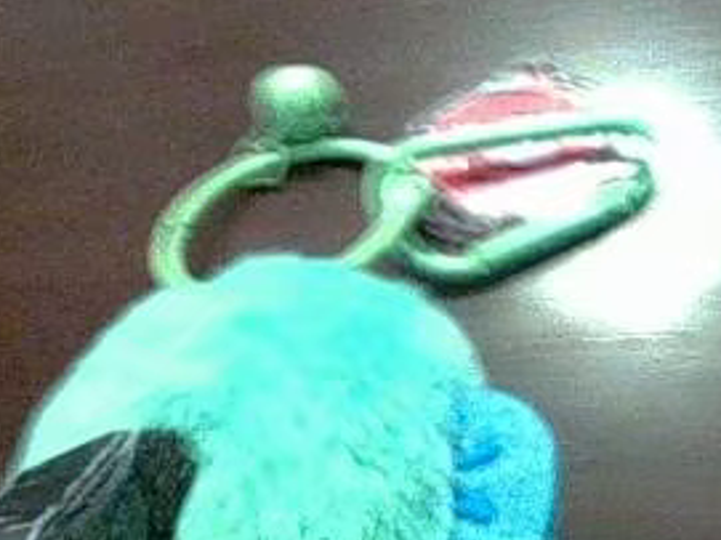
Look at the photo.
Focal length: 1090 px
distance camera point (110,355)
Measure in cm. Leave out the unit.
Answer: 12.2
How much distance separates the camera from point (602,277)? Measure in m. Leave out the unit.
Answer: 0.153
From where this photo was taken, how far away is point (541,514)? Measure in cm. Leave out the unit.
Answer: 10.9
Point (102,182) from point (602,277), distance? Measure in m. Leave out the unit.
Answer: 0.088
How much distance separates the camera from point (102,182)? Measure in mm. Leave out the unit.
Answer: 189
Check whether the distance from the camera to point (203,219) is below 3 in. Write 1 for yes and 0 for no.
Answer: 0
